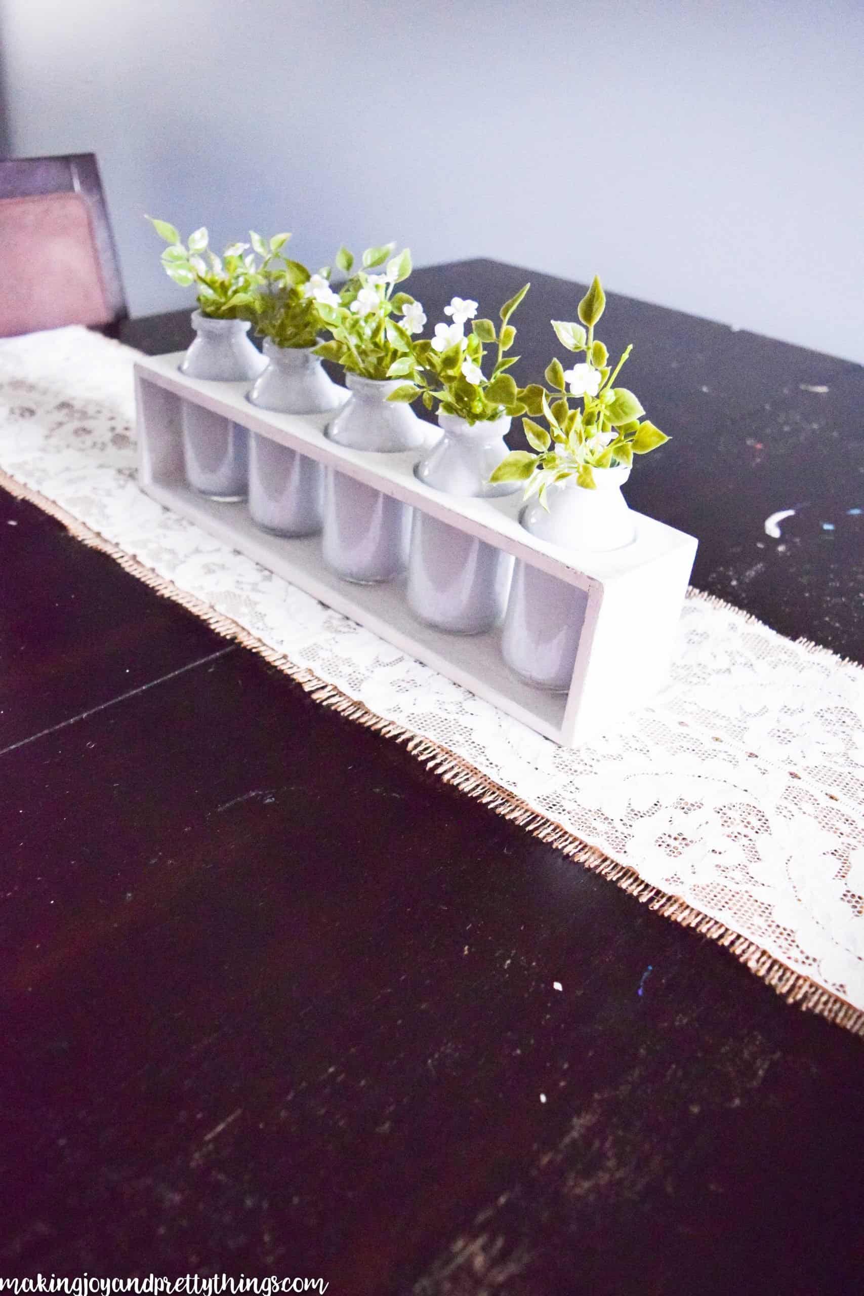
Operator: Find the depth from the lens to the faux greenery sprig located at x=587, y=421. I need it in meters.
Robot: About 0.866 m
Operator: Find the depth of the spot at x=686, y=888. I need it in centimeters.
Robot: About 79.5 cm
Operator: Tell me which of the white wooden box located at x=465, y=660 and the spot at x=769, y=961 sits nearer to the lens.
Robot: The spot at x=769, y=961
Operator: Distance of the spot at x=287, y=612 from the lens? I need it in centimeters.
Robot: About 99.6 cm
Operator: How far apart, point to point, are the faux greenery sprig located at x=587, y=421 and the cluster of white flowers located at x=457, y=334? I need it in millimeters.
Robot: About 94 mm
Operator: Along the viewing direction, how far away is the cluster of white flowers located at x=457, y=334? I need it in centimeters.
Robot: About 89.7 cm
